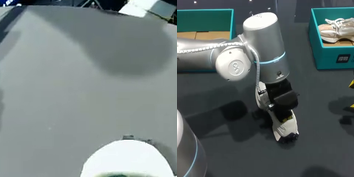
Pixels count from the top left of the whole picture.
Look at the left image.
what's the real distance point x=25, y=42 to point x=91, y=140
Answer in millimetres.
Just about 269 millimetres.
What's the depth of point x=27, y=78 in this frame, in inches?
About 12.0 inches.
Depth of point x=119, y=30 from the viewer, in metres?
Close to 0.308 metres.
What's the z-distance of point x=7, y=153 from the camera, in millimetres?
238 millimetres from the camera.
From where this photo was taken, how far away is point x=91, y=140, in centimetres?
Depth: 21.2 centimetres.
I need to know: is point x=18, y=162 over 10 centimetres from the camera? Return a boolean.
True
